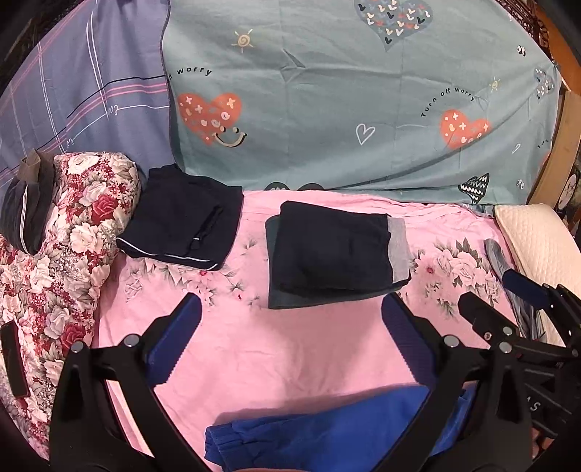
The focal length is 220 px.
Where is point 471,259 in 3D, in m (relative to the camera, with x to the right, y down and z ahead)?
(0.447, 0.071, 0.418)

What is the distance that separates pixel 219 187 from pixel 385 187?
1.295 feet

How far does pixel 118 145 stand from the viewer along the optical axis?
0.406 meters

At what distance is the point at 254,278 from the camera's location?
1.289ft

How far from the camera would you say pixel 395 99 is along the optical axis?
371mm

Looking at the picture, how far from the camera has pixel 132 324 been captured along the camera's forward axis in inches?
12.06

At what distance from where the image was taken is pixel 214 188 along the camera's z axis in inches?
18.74

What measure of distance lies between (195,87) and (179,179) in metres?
0.209

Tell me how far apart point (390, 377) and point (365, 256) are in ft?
0.680

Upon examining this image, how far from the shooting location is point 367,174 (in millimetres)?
477

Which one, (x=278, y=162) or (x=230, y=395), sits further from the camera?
(x=278, y=162)

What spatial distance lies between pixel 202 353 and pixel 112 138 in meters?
0.537

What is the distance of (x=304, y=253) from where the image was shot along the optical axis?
14.39 inches

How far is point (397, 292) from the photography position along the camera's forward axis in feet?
1.231

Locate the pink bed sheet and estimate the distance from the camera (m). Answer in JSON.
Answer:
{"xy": [291, 345], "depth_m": 0.313}

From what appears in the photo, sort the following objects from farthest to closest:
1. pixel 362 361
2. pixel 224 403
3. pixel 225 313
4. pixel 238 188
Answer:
pixel 238 188 → pixel 225 313 → pixel 362 361 → pixel 224 403

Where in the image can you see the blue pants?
(327, 432)

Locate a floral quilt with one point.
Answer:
[58,261]

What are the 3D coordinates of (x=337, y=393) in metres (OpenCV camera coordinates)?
(0.068, 0.237, 0.258)

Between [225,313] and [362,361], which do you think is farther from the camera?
[225,313]
